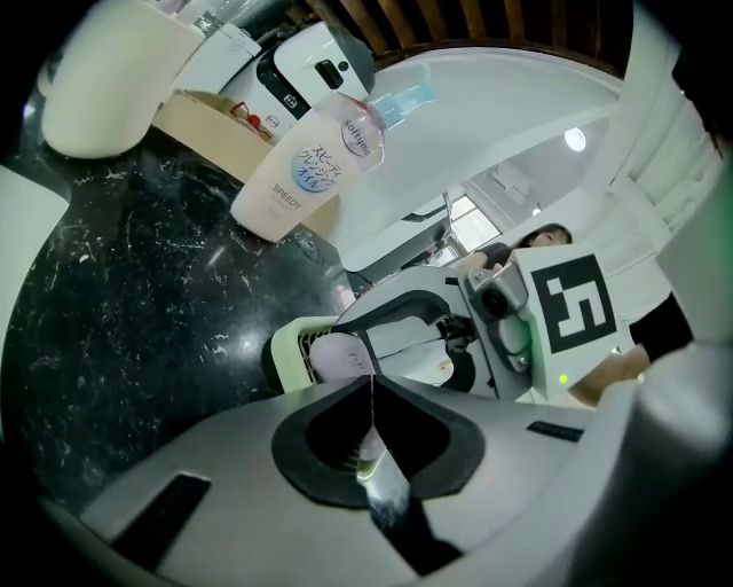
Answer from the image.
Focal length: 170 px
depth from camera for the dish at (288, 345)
roughly 0.100 m
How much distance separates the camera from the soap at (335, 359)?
roughly 0.107 m
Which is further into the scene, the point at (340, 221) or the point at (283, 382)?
the point at (340, 221)
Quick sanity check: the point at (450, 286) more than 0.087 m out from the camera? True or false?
true
